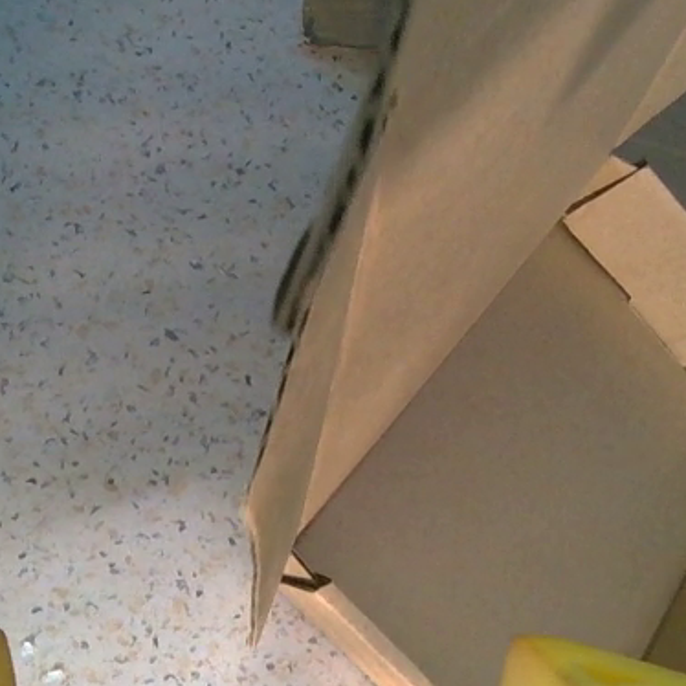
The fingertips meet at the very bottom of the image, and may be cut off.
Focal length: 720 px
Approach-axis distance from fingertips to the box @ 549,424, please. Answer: 18.1 centimeters
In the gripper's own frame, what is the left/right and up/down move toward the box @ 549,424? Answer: right by 11.4 centimeters and down by 5.9 centimeters
